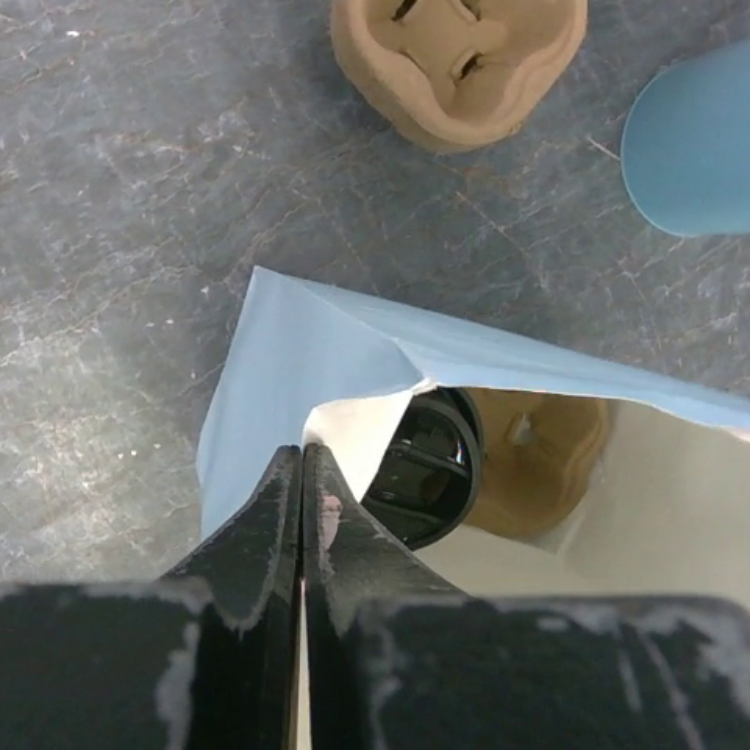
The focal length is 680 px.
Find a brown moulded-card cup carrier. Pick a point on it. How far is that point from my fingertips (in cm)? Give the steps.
Where the fingertips would meet: at (303, 461), depth ≈ 14.9 cm
Brown moulded-card cup carrier: at (450, 63), depth ≈ 34.9 cm
Ahead = object depth − fingertip depth = 34.9 − 14.9 = 20.0 cm
Right of the fingertips ≈ 7.4 cm
Down from the fingertips ≈ -18.2 cm
Distance = √(ahead² + right² + down²) = √(20.0² + 7.4² + (-18.2)²) = 28.0 cm
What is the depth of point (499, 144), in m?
0.396
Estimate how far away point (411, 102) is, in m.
0.310
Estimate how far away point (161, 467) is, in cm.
38.9
